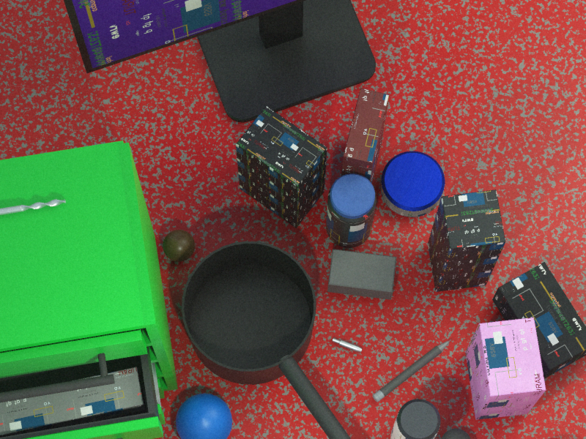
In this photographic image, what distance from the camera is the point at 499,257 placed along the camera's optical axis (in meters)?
2.119

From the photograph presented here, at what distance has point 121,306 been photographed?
1727mm

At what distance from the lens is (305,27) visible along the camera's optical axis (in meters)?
2.208

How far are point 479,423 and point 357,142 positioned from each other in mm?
402

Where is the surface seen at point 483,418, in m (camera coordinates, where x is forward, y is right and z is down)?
(2.046, 0.245, 0.257)

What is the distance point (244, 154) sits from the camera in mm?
1993

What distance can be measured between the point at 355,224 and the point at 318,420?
10.05 inches

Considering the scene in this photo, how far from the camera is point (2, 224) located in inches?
69.06

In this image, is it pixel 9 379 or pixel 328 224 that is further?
pixel 328 224

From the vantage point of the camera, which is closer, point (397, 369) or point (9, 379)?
point (9, 379)

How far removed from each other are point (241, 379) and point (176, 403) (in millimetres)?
95

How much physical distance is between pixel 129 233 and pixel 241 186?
0.399 metres

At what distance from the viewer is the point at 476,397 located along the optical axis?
6.634 ft

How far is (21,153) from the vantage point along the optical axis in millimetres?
2162

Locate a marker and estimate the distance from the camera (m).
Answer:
(409, 372), 2.061 m

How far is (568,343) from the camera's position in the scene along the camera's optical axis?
201.8cm

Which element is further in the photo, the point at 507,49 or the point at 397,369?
the point at 507,49

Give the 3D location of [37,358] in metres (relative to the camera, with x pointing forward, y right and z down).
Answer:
(1.732, -0.279, 0.153)

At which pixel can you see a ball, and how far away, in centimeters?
[179,245], 207.9 centimeters
